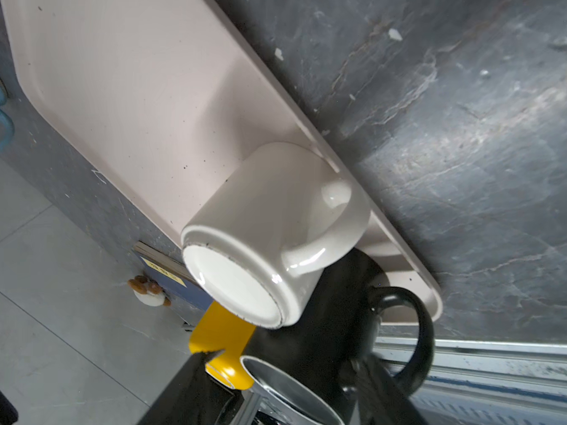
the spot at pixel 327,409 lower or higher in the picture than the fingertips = lower
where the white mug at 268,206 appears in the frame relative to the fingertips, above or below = above
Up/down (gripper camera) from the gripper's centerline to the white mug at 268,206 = up
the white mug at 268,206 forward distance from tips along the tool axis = 2.8 inches
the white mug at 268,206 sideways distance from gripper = 0.4 inches left
